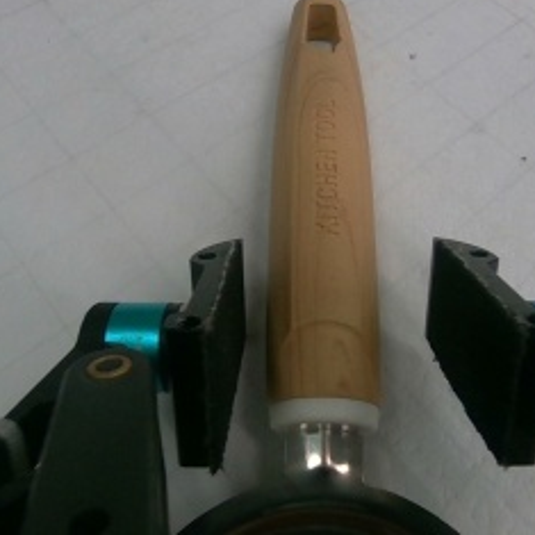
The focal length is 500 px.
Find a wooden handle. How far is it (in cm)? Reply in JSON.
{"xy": [322, 310], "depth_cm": 9.6}
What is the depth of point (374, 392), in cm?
9.2
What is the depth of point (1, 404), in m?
0.10
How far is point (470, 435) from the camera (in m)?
0.10
